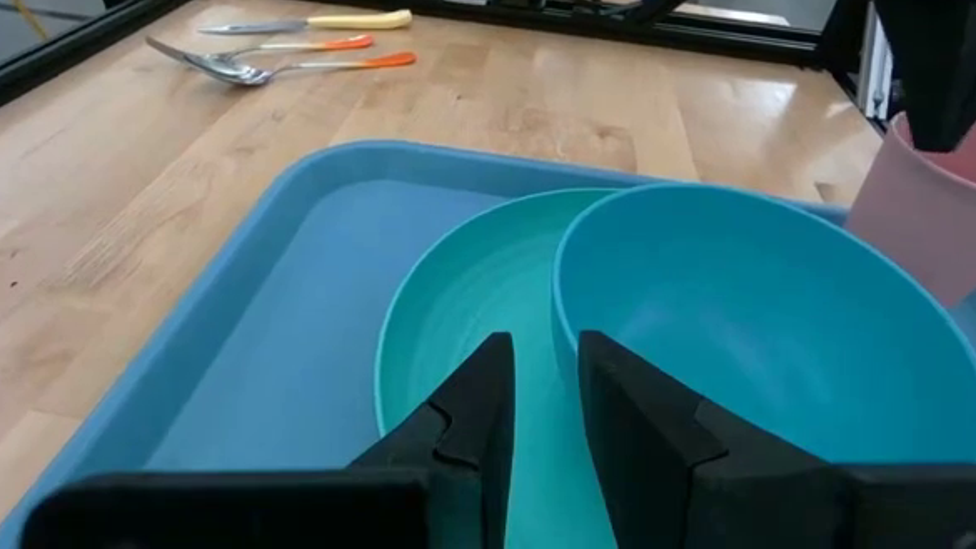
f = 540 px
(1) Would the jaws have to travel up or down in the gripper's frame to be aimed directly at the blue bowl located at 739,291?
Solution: Move down.
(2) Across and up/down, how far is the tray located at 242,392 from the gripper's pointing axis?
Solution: Move the gripper 0.121 m to the left and 0.086 m down.
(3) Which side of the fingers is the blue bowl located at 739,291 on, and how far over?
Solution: Probably 0.108 m to the right.
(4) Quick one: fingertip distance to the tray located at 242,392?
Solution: 0.184 m away.
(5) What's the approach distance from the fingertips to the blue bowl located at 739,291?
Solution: It's 0.138 m.
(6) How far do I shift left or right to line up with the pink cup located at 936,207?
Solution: Best guess: 0.187 m to the right.
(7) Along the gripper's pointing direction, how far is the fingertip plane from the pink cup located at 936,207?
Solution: 0.133 m.
